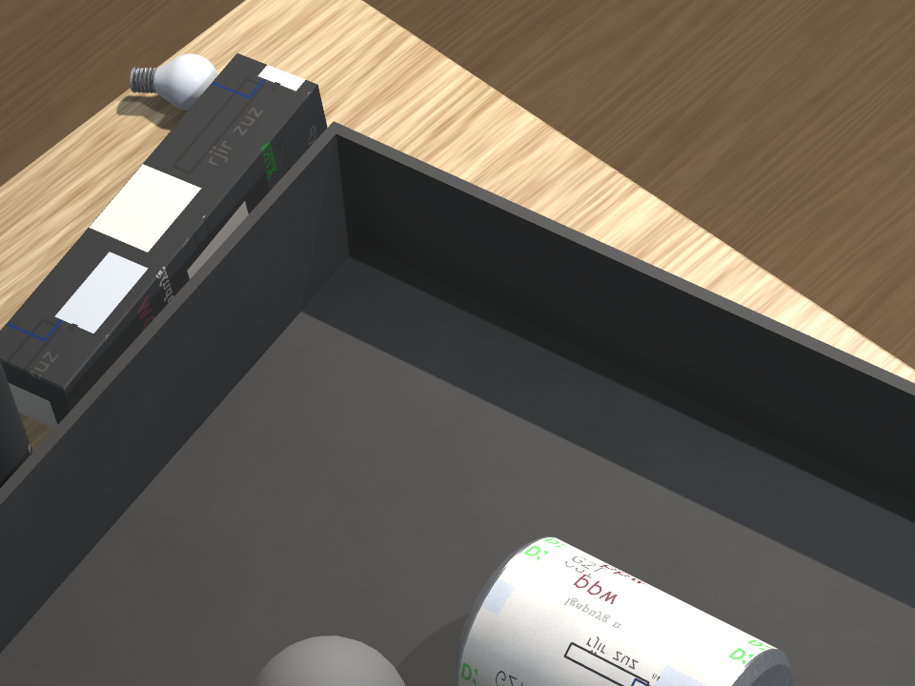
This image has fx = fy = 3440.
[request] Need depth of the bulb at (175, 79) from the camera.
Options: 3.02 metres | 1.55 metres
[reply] 1.55 metres
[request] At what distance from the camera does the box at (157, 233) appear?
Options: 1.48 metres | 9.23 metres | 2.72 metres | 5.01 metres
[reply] 1.48 metres
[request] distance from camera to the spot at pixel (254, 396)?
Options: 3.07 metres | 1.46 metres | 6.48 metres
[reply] 1.46 metres
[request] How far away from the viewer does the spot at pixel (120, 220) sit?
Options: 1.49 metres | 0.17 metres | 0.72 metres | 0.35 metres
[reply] 1.49 metres
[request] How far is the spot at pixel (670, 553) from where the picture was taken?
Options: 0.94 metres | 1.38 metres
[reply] 1.38 metres
